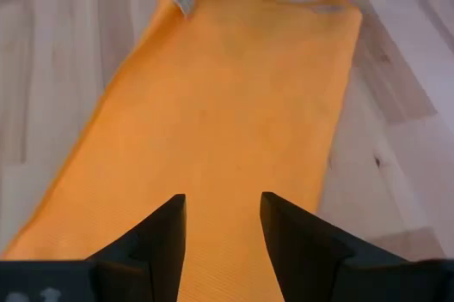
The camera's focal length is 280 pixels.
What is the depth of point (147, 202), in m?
0.211
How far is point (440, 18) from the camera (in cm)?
23.6
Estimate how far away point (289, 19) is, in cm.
25.6
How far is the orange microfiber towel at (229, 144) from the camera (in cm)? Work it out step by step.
True size ≈ 19.4 cm
Endpoints: (97, 107), (324, 172)
Apparent size = √((324 − 97)² + (172 − 107)²) = 236 px
Depth = focal length × true size / apparent size = 280 × 19.4 / 236 = 23.0 cm
